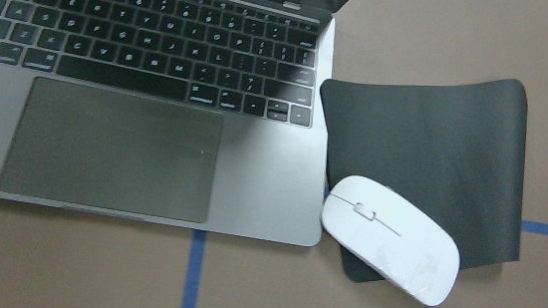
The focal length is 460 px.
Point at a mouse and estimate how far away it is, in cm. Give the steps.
Position in the image: (396, 239)
Endpoints: (331, 189), (452, 283)
Apparent size = √((452 - 331)² + (283 - 189)²) = 153 px
True size ≈ 11.5 cm
Depth = focal length · true size / apparent size = 460 · 11.5 / 153 = 34.6 cm
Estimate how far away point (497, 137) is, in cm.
41.7
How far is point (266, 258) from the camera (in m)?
0.333
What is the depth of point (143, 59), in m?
0.360
